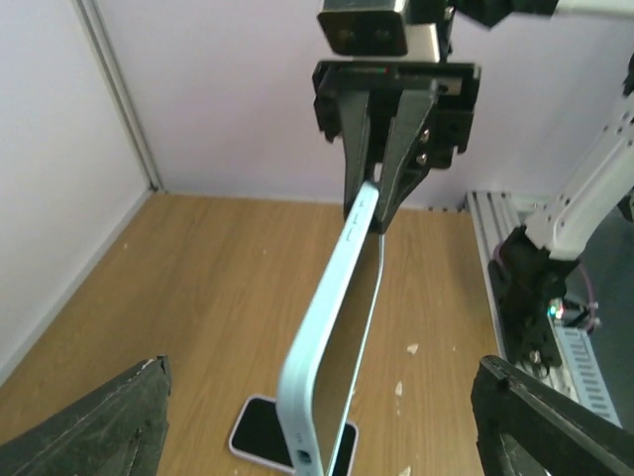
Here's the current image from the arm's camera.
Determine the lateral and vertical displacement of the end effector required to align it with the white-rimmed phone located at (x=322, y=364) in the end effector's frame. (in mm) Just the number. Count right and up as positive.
[2, -22]
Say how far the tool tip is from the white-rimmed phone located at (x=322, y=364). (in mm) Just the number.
38
